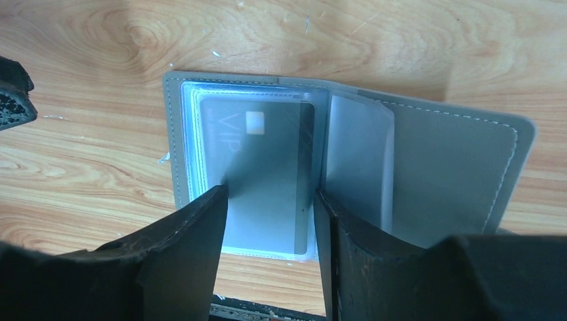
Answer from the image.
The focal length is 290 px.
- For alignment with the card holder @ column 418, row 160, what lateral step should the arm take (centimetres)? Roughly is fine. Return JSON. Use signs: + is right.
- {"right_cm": 6}
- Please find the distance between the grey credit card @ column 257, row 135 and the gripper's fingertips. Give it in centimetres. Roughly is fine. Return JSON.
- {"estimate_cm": 3}
